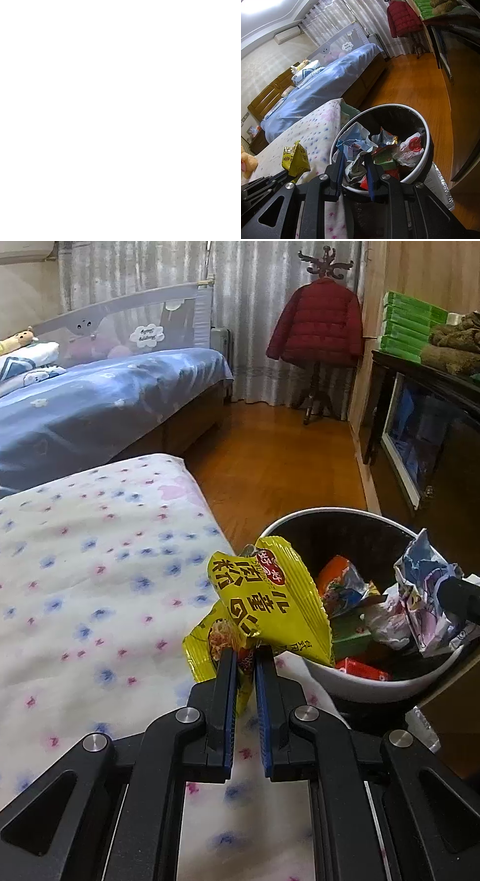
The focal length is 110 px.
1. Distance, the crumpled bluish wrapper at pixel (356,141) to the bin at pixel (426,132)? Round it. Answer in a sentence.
The distance separating the crumpled bluish wrapper at pixel (356,141) and the bin at pixel (426,132) is roughly 12 centimeters.
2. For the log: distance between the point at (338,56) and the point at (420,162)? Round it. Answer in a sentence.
The real-world distance between the point at (338,56) and the point at (420,162) is approximately 228 centimeters.
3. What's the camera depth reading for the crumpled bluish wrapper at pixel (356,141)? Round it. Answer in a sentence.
The distance between the lens and the crumpled bluish wrapper at pixel (356,141) is 13 centimeters.
